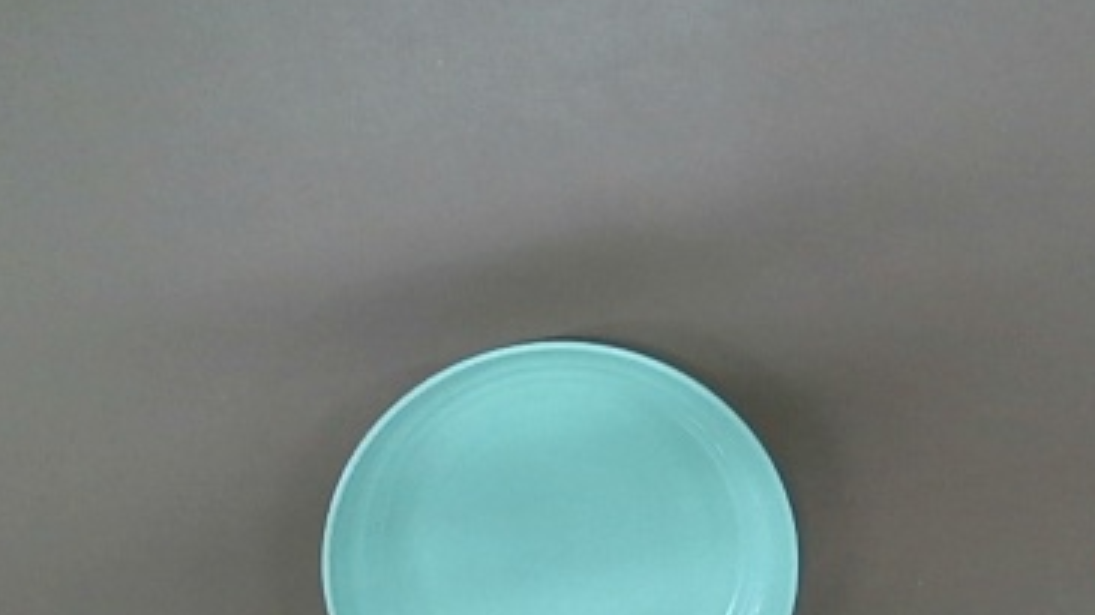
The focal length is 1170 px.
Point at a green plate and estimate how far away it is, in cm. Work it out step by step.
Location: (562, 544)
Edge pixels: (325, 564), (796, 564)
Span in pixels = 796 - 325 = 471 px
Physical span: about 19.8 cm
Depth = focal length * physical span / span in pixels = 1170 * 19.8 / 471 = 49.2 cm
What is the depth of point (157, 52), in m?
0.466
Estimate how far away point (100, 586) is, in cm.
51.3
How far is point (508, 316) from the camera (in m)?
0.491
